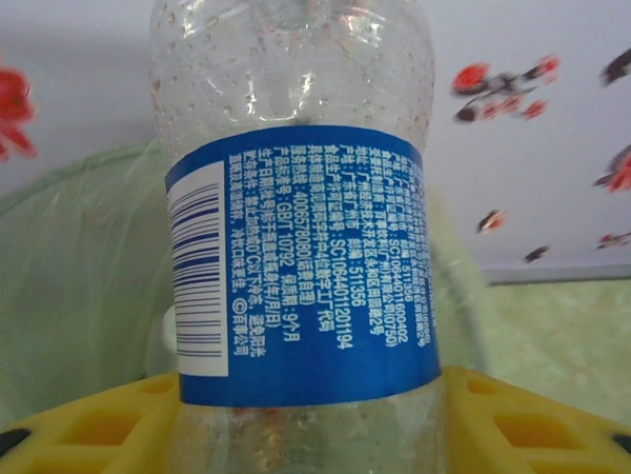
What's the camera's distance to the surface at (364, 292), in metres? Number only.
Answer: 0.068
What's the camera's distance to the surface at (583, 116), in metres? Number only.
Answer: 0.455
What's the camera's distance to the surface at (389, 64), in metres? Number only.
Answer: 0.077
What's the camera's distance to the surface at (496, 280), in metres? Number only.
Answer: 0.643
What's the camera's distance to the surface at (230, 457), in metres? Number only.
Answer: 0.064
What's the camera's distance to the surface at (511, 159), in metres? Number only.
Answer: 0.486
